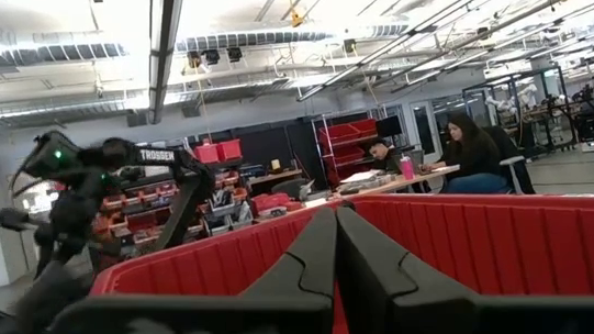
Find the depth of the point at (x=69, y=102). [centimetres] The point at (x=69, y=102) sits about 415.7 centimetres away.
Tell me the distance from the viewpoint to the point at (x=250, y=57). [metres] Estimated at 4.642 metres.
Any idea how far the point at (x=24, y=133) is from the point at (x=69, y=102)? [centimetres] About 116.0 centimetres apart.
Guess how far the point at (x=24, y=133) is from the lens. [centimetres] It's roughly 471.8 centimetres from the lens.
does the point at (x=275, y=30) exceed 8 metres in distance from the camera No
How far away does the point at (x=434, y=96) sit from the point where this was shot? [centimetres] Approximately 507.5 centimetres.
